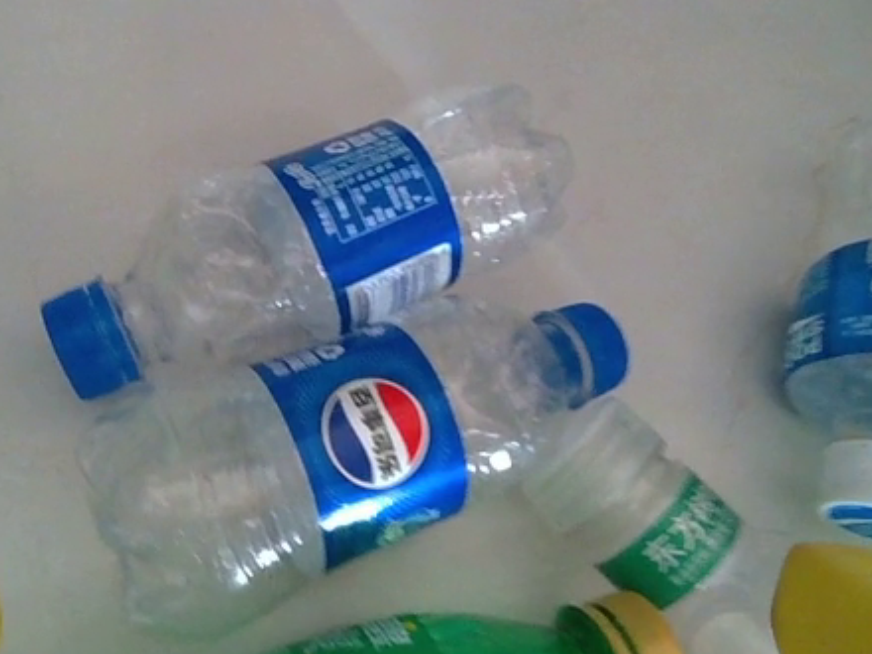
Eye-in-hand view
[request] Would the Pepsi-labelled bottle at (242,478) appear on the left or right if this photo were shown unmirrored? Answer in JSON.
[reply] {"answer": "left"}
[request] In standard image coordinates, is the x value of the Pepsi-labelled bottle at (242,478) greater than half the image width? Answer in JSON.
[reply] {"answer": "no"}
